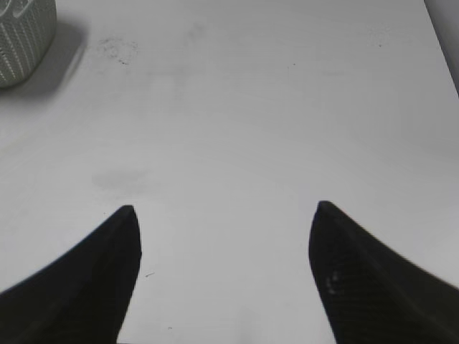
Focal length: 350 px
**The basket at x=21, y=39, left or right of the fingertips, and how much?**
20.8 cm left.

**In the wrist-mounted camera's picture, how far above or below the tool's aim does the basket at x=21, y=39 appear?**
3.4 cm up.

**What is the remaining forward travel for the fingers to reach the basket at x=21, y=39?**
About 29.3 cm.

